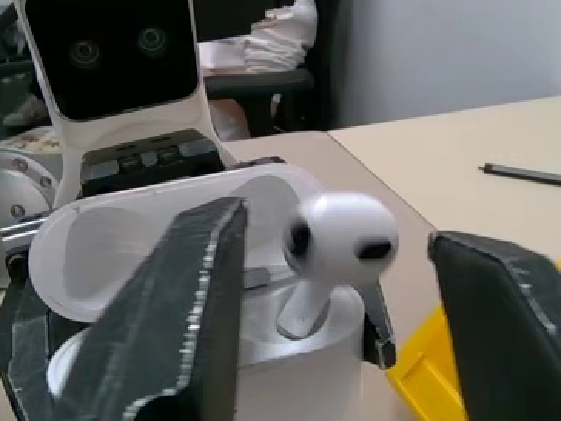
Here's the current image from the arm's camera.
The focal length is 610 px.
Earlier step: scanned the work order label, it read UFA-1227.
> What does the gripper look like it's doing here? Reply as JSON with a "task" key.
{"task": "putting an earbud into its open case or taking it out"}
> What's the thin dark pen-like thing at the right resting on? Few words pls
the light tabletop
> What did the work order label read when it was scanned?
The work order label read UFA-1227.
> For this photo, is the spot at pixel (184, 304) or the tiny glossy white earbud at (336, 242) closer to the camera?
The spot at pixel (184, 304).
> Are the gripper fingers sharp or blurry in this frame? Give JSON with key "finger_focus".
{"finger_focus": "blurry"}
> Is the spot at pixel (8, 303) more remote from the camera than the spot at pixel (273, 338)? Answer yes or no.
Yes.
